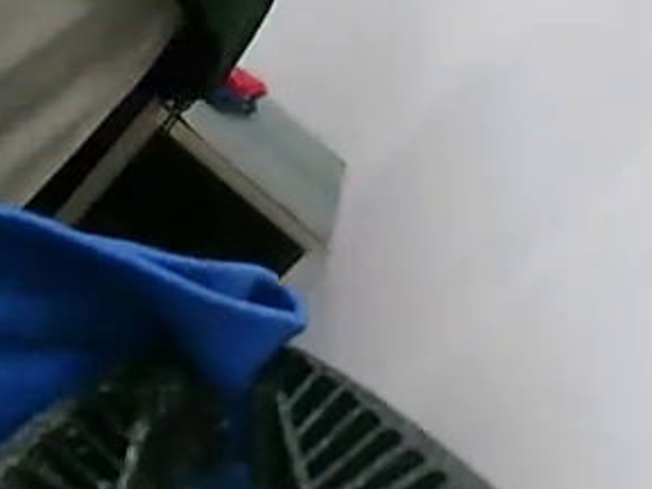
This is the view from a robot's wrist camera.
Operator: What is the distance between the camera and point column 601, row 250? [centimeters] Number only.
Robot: 93.2
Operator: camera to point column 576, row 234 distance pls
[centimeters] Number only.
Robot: 96.2
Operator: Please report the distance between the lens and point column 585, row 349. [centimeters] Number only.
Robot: 89.3
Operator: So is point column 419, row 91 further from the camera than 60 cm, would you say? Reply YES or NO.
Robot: YES
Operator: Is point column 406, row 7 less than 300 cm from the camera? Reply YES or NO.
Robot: YES
